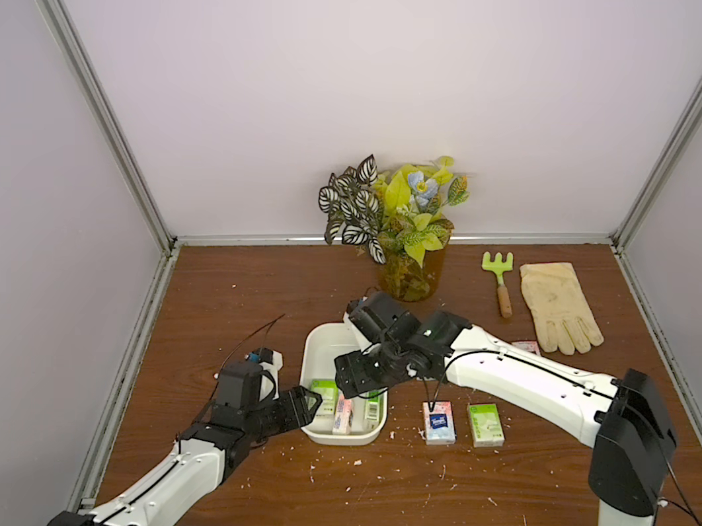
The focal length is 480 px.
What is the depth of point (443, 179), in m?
0.999
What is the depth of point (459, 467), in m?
0.870
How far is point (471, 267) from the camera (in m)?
1.180
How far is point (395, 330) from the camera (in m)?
0.636
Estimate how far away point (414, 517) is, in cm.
81.4
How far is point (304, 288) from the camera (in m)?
1.146
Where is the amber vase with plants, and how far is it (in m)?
(400, 212), 0.984 m
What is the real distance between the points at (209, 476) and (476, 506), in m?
0.475
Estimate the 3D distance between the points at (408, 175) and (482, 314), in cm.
36.1
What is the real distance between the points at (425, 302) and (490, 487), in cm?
41.8
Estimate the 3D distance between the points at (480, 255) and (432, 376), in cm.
62.6
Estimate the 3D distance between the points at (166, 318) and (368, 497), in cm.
61.0
